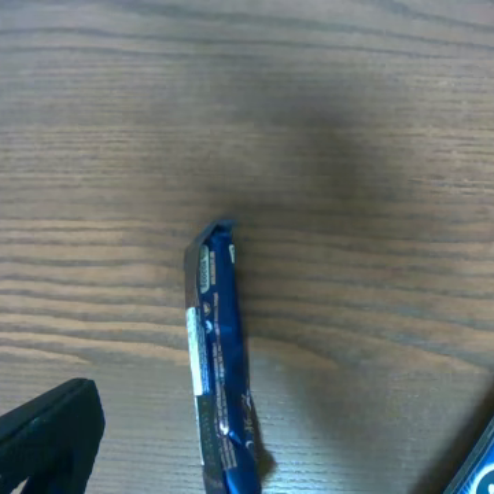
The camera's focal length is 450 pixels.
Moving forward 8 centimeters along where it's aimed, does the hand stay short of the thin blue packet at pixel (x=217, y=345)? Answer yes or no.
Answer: Yes.
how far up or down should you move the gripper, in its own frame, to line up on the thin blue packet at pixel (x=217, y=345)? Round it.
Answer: You'd move 6 centimeters down.
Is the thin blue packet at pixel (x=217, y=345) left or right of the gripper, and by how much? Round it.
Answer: About 4 centimeters to the left.
